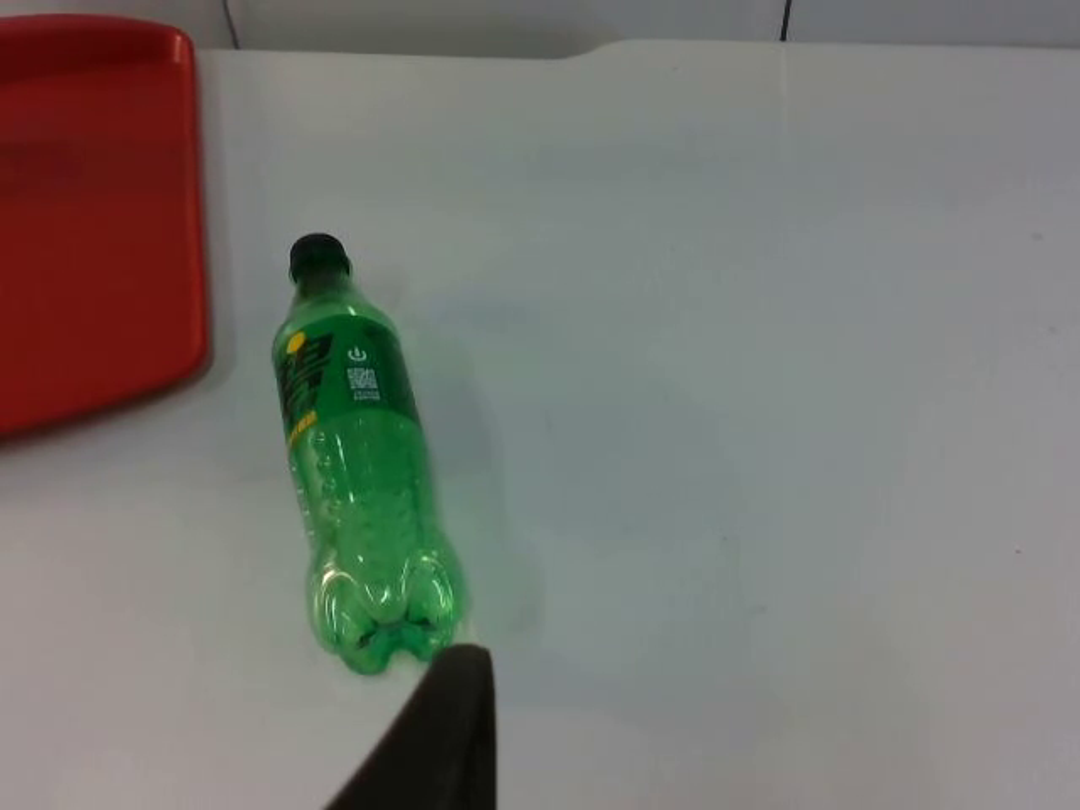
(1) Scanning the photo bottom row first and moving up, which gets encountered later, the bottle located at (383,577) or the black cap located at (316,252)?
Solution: the black cap
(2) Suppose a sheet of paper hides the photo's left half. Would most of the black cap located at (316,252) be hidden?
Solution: yes
